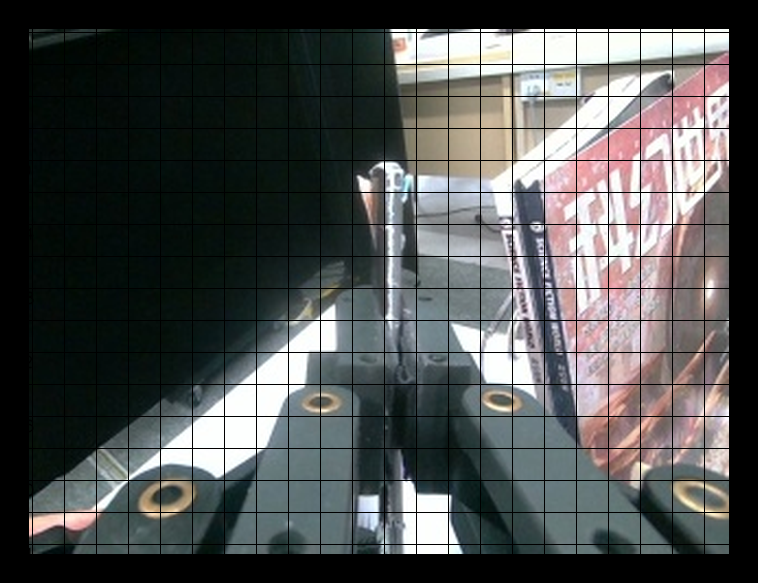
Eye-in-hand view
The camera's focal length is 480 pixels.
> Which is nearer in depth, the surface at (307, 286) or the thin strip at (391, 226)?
The thin strip at (391, 226)
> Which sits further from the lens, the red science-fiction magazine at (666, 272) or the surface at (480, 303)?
The surface at (480, 303)
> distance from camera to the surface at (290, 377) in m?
0.498 metres
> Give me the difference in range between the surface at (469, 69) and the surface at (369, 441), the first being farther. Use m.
1.444 metres
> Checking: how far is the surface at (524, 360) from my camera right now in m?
0.469 metres
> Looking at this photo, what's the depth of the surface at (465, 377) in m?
0.079 metres
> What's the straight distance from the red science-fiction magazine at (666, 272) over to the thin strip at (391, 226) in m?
0.175 metres
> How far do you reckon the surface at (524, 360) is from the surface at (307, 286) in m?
1.331 metres
